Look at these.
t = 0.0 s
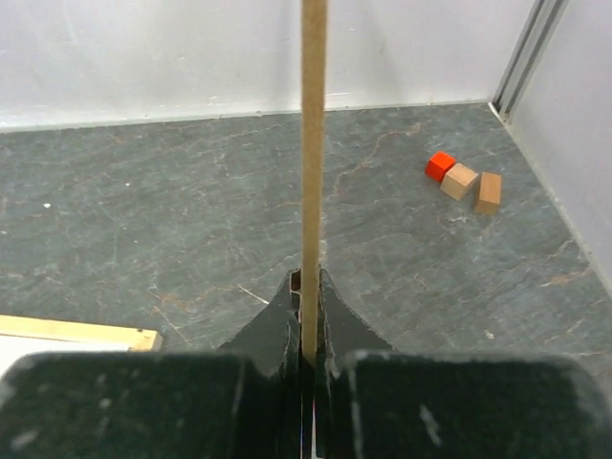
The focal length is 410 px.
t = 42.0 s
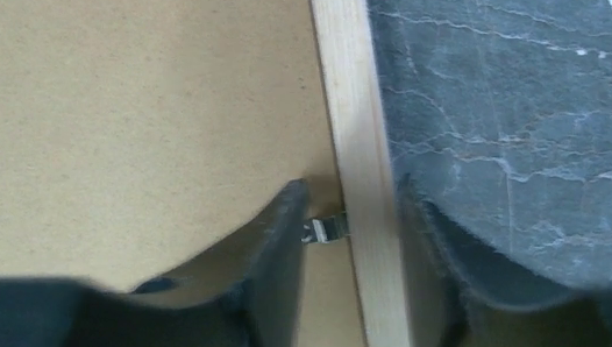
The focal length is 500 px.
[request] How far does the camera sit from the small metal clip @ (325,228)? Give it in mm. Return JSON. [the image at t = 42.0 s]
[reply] {"result_mm": 156}
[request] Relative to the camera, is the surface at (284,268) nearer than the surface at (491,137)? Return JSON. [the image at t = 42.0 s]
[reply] {"result": true}
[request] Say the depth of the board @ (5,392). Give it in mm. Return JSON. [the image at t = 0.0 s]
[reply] {"result_mm": 32}
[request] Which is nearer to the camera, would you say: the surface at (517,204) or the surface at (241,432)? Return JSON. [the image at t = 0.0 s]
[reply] {"result": "surface at (241,432)"}
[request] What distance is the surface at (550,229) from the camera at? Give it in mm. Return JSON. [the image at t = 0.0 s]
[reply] {"result_mm": 492}
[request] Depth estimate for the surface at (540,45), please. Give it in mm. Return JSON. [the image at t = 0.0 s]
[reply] {"result_mm": 574}
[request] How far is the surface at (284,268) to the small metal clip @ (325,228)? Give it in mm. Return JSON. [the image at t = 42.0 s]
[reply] {"result_mm": 57}
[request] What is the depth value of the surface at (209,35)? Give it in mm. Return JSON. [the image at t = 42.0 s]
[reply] {"result_mm": 149}
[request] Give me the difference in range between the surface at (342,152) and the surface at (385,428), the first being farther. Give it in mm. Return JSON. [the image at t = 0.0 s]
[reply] {"result_mm": 543}
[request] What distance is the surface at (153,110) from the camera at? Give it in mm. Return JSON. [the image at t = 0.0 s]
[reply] {"result_mm": 622}
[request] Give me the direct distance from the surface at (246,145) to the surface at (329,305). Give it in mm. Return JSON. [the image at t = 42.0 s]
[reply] {"result_mm": 57}
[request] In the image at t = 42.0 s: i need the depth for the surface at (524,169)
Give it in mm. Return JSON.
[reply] {"result_mm": 161}
